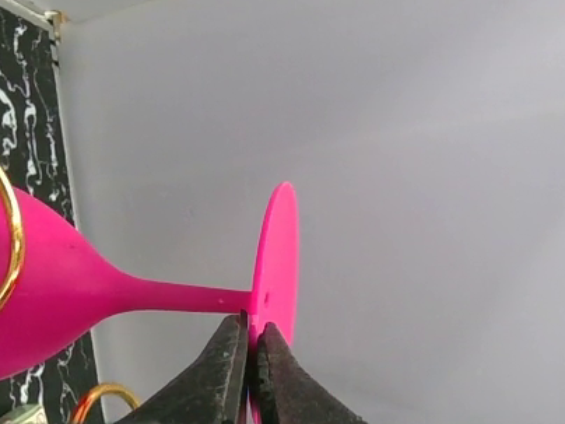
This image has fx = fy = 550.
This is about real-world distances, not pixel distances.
The spot at (48, 230) lies at a distance from the spot at (308, 316) of about 54.1 centimetres.
From the camera, the spot at (176, 13) is more distant than the spot at (48, 230) by 59.7 centimetres.
The image puts the spot at (211, 157) at a depth of 72.9 centimetres.
From where the picture was taken, the spot at (421, 178) is about 65.0 centimetres away.
A straight line from the spot at (541, 413) to the spot at (211, 157) would be 49.9 centimetres long.
Seen from the camera, the spot at (308, 316) lies at a depth of 68.1 centimetres.
The z-distance from the camera to the spot at (374, 223) is 66.3 centimetres.
